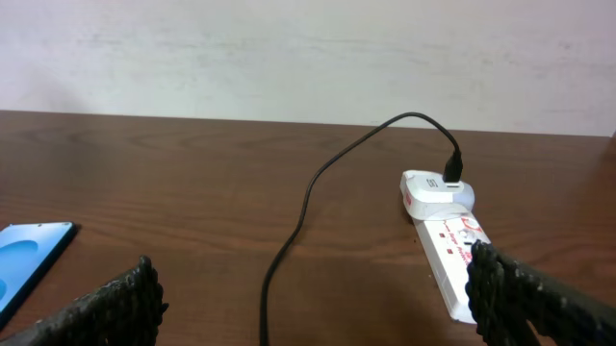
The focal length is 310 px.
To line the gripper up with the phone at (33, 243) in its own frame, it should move 277 mm to the left and 126 mm down.
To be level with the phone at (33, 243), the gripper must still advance 181 mm.
